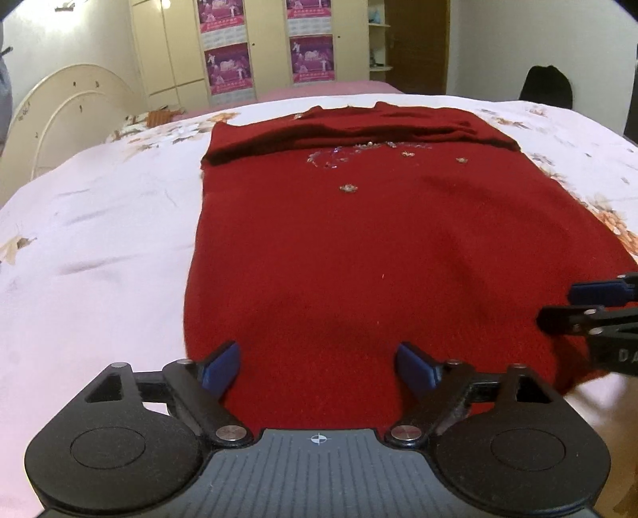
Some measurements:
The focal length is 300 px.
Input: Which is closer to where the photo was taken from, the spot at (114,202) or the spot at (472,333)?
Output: The spot at (472,333).
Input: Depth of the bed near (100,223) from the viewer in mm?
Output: 270 millimetres.
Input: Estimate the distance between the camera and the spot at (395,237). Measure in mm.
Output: 207 millimetres.
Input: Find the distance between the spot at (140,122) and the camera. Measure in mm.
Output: 1512 millimetres.
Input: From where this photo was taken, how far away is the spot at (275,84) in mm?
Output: 2282 millimetres.
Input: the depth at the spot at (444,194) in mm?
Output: 247 millimetres.
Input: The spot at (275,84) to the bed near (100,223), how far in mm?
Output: 2617 millimetres.
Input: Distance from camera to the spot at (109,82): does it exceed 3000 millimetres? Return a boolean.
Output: False
